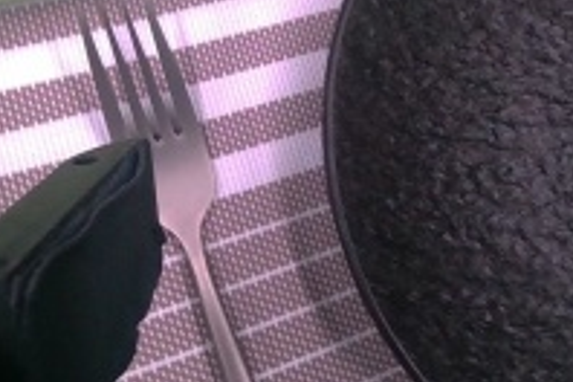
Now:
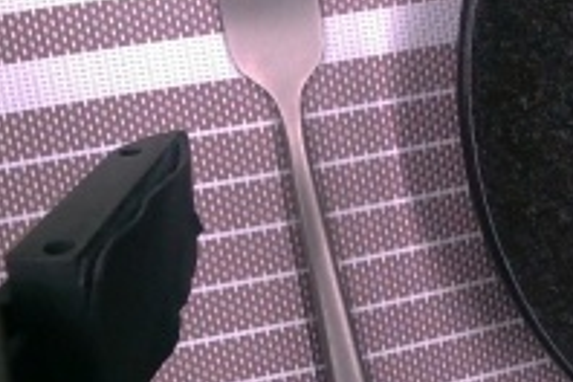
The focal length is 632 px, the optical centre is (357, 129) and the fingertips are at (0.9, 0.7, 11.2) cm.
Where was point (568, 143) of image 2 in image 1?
[437, 231]
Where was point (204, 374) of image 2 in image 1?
out of view
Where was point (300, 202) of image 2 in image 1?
[212, 326]
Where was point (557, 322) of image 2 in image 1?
out of view
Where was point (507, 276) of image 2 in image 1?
[401, 356]
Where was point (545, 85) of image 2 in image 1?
[406, 186]
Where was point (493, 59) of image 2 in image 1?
[356, 171]
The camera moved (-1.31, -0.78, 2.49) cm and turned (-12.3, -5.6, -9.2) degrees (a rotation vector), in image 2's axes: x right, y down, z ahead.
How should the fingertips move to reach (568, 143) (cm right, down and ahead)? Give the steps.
In image 1: (437, 231)
Lens distortion: small
Without the rotation = (437, 231) rotated by (12.3, 5.6, 9.2) degrees = (493, 112)
Parallax in x = 493 - 568 = -75 px
Pixels from centre = 493 - 357 = 136 px
Depth = (focal length * move right - pixels from centre * move ahead) / parallax = (632 * (-1.31) - 136 * 2.49) / (-75) = (-827.92 - 338.64) / (-75) = -1166.56 / (-75) = 15.6 cm
Right of the camera = (x - centre x) * depth / focal length = (568 - 357) * 15.6 / 632 = 5.2 cm
Down from the camera = (y - centre y) * depth / focal length = (143 - 129) * 15.6 / 632 = 0.3 cm
From the fingertips = (right, down, depth) - fingertips = (5.2, 0.3, 15.6) - (0.9, 0.7, 11.2) = (4.3, -0.4, 4.4) cm
Would the fingertips close on that exact spot? no
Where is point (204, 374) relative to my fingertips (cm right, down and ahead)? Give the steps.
In image 1: out of view, so can't triangulate
Estimated depth: about 15.8 cm
Right of the camera = (x - centre x) * depth / focal length = (204 - 357) * 15.8 / 632 = -3.8 cm
Down from the camera = (y - centre y) * depth / focal length = (374 - 129) * 15.8 / 632 = 6.1 cm
From the fingertips = (right, down, depth) - fingertips = (-3.8, 6.1, 15.8) - (0.9, 0.7, 11.2) = (-4.7, 5.4, 4.6) cm
Would the fingertips close on that exact spot? no
